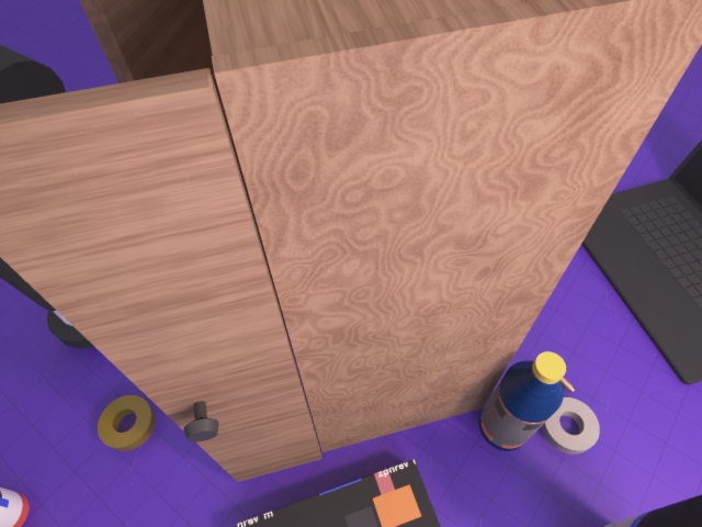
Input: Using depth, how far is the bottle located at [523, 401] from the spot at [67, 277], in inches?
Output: Best guess: 18.2 in.
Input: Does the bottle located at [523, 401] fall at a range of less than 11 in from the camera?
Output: no
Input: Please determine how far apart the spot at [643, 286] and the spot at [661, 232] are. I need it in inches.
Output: It comes to 5.0 in.
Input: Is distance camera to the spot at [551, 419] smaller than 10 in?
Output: no
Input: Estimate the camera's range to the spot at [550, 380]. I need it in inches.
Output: Estimated at 19.7 in.
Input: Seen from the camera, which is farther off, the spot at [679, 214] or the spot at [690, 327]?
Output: Probably the spot at [679, 214].
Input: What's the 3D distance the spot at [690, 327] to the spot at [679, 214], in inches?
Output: Somewhere around 9.1 in.
